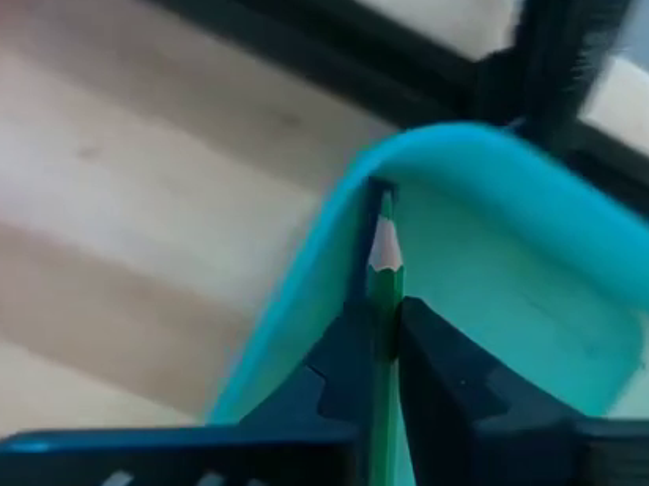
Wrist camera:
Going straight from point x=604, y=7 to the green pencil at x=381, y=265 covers 6 centimeters.
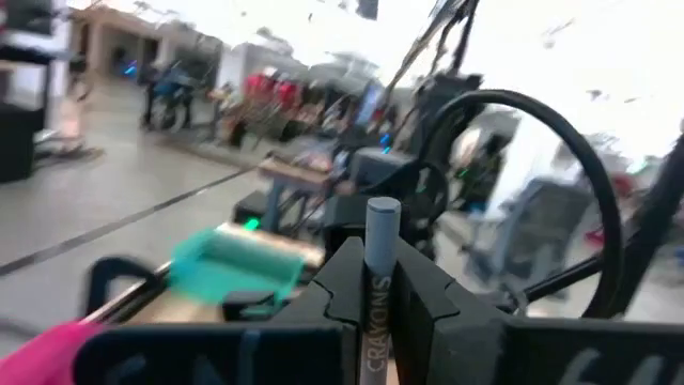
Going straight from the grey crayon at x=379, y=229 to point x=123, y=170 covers 409 centimeters.
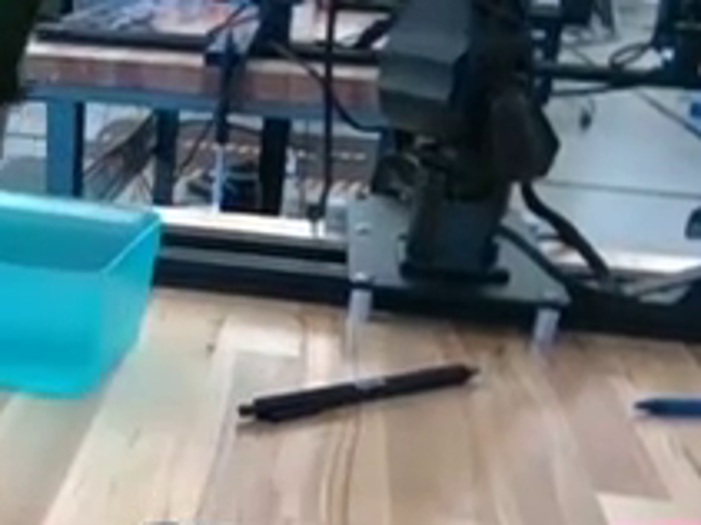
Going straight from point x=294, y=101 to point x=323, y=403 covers 115 centimeters.
